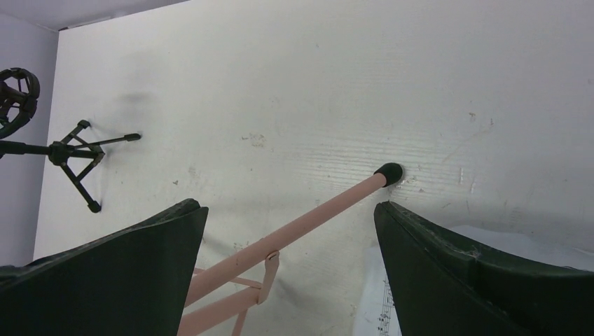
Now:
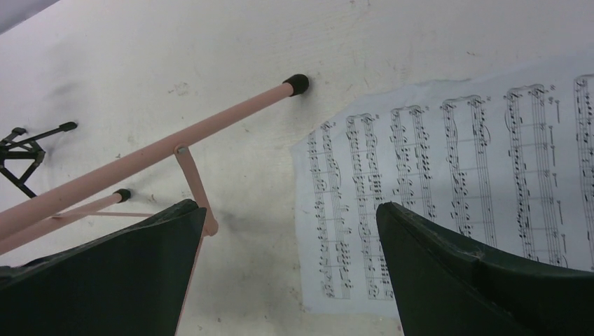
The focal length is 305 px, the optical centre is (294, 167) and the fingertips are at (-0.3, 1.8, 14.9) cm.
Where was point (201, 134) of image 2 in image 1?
[293, 236]
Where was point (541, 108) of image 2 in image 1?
out of view
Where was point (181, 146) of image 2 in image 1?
[274, 255]
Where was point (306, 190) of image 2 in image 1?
[374, 299]
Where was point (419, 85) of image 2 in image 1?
[533, 234]
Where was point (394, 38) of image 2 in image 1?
[513, 170]
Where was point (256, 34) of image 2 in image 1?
[352, 111]
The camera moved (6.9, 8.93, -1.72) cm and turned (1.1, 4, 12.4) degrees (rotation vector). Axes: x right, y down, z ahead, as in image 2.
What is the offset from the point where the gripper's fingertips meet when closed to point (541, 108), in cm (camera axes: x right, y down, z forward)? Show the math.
Same point in image 1: out of view, so can't triangulate
Depth by eye ~ 22.8 cm
Right of the camera ~ 18.8 cm
Down from the camera ~ -4.5 cm
From the fingertips = (right, down, depth) - fingertips = (18.8, -4.5, 22.8) - (-0.3, 1.8, 14.9) = (19.1, -6.3, 7.9) cm
Would closing now pinch that exact spot? no
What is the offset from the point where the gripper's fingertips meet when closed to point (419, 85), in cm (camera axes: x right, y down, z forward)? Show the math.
Same point in image 1: (533, 234)
Lens distortion: small
Without the rotation = (533, 234) rotated by (-1.1, -4, -12.4) degrees = (510, 188)
Parallax in y = 188 - 85 = 103 px
Pixels from centre = 188 - 167 = 21 px
Depth = (focal length * move down - pixels from centre * move ahead) / parallax = (305 * 8.93 - 21 * (-1.72)) / 103 = (2723.65 - (-36.12)) / 103 = 2759.77 / 103 = 26.8 cm
Right of the camera ~ 11.1 cm
Down from the camera ~ -7.3 cm
From the fingertips = (right, down, depth) - fingertips = (11.1, -7.3, 26.8) - (-0.3, 1.8, 14.9) = (11.4, -9.1, 11.9) cm
Would closing now pinch that exact spot? no
